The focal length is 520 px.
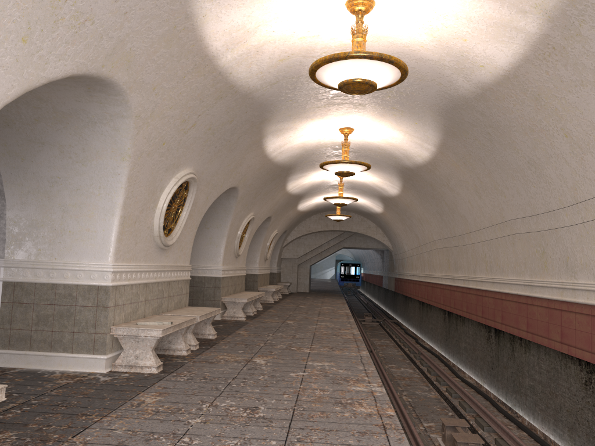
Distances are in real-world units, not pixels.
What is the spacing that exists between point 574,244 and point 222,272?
763 centimetres

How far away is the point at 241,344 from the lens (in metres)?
8.30

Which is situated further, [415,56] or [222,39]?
[415,56]

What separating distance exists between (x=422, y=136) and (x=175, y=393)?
20.8 feet

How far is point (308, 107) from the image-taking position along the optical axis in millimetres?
8529

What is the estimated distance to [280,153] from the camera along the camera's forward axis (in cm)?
1079

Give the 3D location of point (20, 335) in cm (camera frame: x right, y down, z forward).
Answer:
(-318, 129, 591)

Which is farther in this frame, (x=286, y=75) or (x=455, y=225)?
(x=455, y=225)

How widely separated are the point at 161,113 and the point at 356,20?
2.32 meters

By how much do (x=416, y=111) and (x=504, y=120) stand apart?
5.95 ft

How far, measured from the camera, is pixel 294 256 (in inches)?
994

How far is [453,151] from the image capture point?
8.95 m

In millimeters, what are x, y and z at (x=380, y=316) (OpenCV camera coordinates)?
(3960, 4457, 24472)

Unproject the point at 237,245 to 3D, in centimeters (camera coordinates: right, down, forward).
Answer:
(-153, 57, 1311)

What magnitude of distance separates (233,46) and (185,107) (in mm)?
974

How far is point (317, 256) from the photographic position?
26.7 metres

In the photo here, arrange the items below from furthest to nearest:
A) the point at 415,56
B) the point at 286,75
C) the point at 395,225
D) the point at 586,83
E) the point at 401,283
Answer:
the point at 401,283 > the point at 395,225 > the point at 286,75 > the point at 415,56 > the point at 586,83

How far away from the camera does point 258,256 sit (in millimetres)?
17864

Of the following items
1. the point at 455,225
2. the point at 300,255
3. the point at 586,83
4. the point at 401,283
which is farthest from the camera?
the point at 300,255

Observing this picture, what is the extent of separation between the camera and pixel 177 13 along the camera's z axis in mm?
4503

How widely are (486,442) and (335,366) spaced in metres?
2.52

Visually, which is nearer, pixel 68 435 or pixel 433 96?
pixel 68 435

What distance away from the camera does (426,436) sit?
25.0ft
